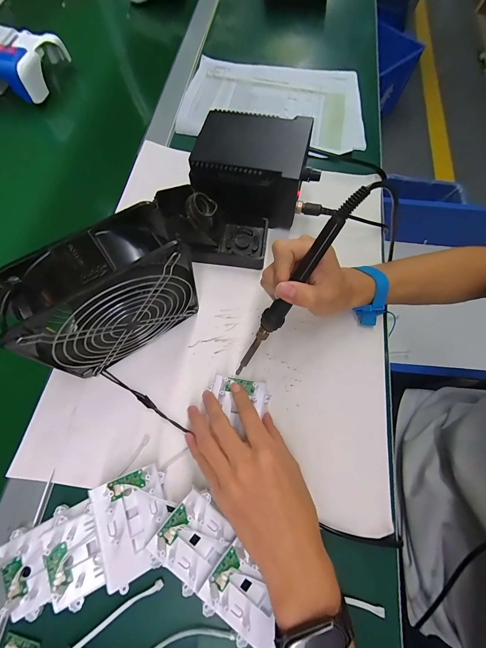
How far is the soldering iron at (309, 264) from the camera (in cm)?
27.0
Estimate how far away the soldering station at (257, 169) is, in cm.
39.2
